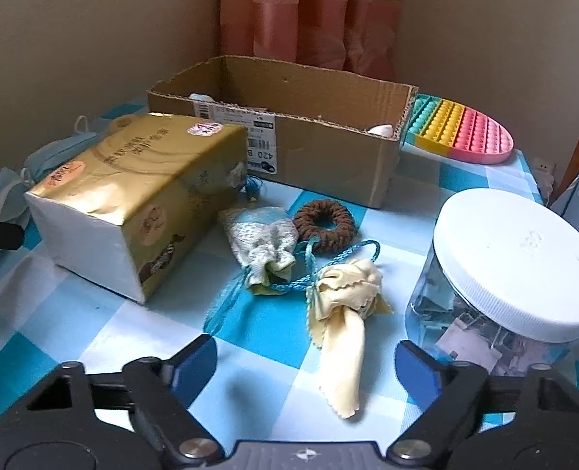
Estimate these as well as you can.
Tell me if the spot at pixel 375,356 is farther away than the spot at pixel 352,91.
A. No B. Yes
A
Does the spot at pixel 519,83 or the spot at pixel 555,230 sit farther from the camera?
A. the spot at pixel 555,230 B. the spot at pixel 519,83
B
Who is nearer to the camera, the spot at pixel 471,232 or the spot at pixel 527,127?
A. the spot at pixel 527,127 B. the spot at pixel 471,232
B
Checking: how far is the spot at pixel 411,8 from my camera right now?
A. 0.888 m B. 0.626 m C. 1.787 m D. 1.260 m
A
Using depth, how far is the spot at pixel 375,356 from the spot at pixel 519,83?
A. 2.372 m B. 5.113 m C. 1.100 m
C
